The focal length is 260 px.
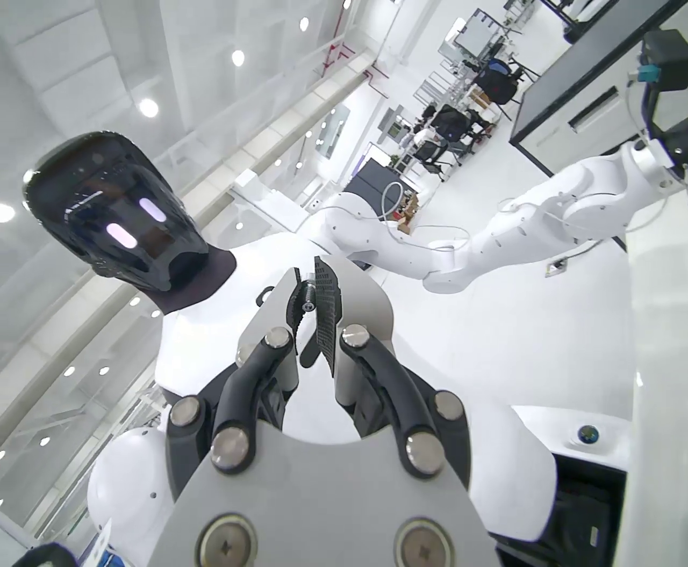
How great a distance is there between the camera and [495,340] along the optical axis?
150.0 centimetres

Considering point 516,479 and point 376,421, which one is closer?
point 376,421

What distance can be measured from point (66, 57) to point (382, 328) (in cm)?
421.1

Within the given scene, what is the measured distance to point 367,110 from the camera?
5701 millimetres

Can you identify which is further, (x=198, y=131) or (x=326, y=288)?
(x=198, y=131)

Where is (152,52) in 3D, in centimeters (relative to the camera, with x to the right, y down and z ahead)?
(-218.1, -277.3, 300.6)

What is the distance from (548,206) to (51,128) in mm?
4343

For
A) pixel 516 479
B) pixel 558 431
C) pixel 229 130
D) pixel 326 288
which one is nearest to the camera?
pixel 326 288

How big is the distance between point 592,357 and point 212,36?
16.822 ft

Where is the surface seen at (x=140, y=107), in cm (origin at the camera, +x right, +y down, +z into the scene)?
(-248.1, -221.1, 325.9)

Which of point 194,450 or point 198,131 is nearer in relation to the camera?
point 194,450

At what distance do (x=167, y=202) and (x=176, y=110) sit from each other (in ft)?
14.88

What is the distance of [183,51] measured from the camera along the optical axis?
318.5cm

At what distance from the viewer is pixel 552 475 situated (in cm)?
37.0

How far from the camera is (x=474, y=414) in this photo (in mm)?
386

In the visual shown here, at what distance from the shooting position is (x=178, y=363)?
0.32 m

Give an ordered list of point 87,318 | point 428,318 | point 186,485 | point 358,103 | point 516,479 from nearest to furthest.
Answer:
1. point 186,485
2. point 516,479
3. point 428,318
4. point 87,318
5. point 358,103

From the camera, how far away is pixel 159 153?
151.32 inches

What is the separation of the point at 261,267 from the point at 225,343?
102 mm

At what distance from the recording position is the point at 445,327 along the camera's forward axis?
80.73 inches

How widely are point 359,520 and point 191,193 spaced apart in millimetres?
5111

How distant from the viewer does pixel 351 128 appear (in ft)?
19.36

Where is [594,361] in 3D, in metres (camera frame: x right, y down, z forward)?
(1.072, 0.346, 0.949)
